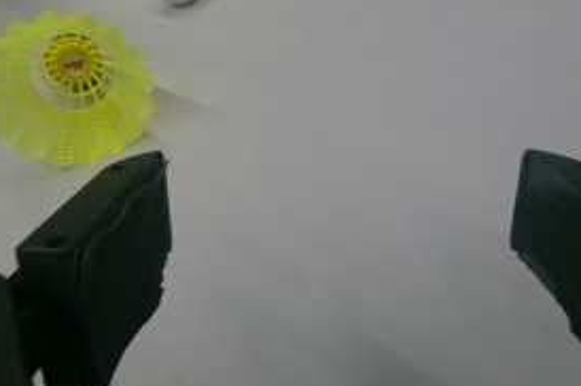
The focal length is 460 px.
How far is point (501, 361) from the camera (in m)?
0.13
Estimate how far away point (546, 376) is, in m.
0.12
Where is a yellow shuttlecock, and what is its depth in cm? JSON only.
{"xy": [64, 81], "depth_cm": 20.9}
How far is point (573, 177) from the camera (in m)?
0.08
